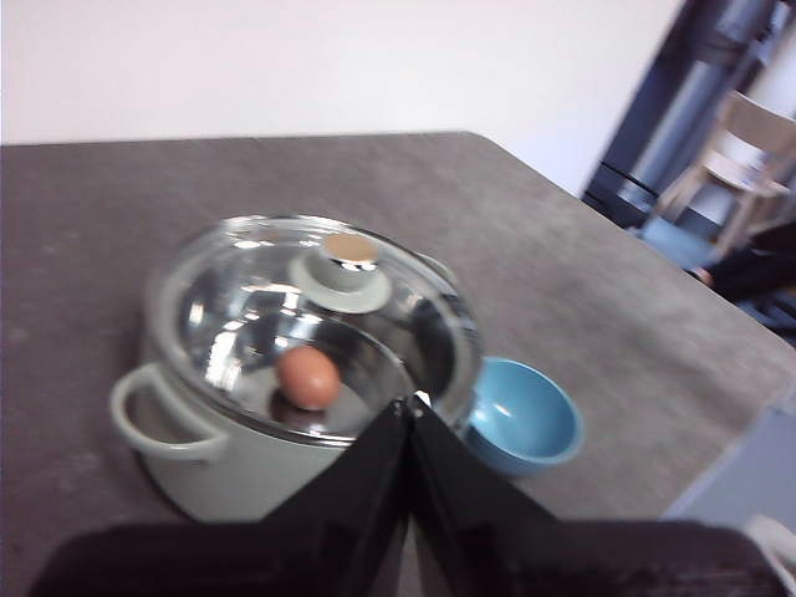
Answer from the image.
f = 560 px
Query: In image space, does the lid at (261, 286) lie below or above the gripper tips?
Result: above
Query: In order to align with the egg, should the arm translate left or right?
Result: left
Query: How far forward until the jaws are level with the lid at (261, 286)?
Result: 32.3 centimetres
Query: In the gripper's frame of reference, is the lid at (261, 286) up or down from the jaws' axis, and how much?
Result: 8.1 centimetres down
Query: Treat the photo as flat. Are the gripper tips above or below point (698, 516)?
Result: above
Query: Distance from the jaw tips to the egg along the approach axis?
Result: 26.2 centimetres
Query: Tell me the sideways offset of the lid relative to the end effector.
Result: 11.9 centimetres to the left
